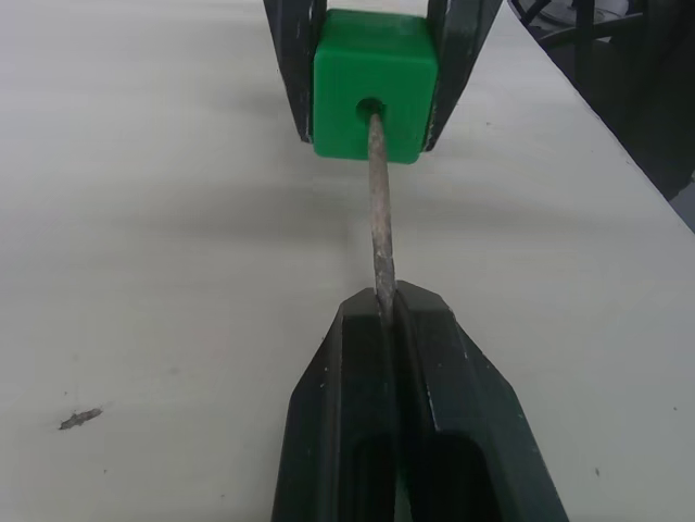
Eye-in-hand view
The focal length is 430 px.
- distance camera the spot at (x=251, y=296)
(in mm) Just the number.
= 109
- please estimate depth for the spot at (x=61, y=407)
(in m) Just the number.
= 0.091
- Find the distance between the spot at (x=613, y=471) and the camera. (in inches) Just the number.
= 3.4
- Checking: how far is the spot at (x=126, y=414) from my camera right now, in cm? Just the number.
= 9.1
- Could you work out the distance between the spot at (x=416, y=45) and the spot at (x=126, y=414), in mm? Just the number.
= 105
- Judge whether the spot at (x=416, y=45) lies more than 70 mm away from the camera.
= yes
